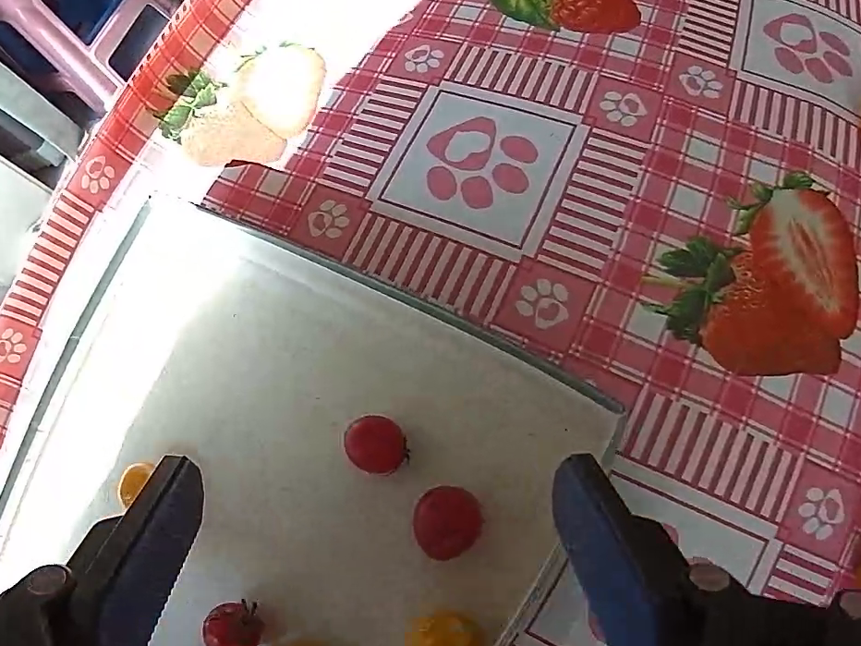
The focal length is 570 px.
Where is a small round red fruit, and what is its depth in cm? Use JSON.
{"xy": [371, 443], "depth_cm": 18.5}
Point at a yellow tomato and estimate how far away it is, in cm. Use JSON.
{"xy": [443, 642], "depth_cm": 15.2}
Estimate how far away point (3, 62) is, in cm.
102.8
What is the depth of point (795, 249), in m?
0.169
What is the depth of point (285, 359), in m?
0.221
